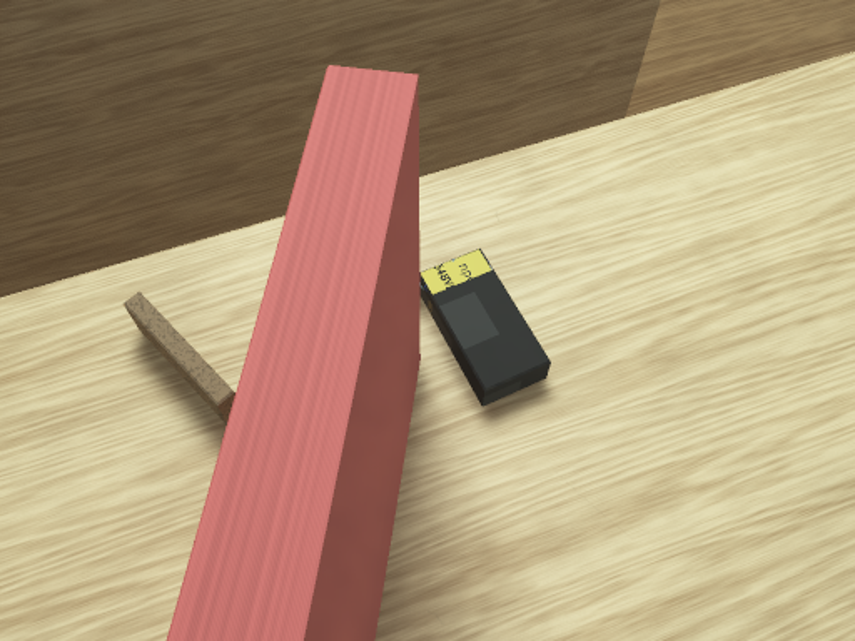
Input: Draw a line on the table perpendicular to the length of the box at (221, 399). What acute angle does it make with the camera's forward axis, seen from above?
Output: 46 degrees
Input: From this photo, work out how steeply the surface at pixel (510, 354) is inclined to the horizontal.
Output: 0 degrees
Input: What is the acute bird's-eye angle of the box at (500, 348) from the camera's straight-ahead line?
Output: 26 degrees
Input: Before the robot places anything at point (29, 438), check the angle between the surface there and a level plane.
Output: 0 degrees
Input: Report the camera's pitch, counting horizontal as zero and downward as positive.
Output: 61 degrees
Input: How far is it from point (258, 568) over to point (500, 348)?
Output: 7 inches
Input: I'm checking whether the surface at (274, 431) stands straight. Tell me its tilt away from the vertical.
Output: 90 degrees
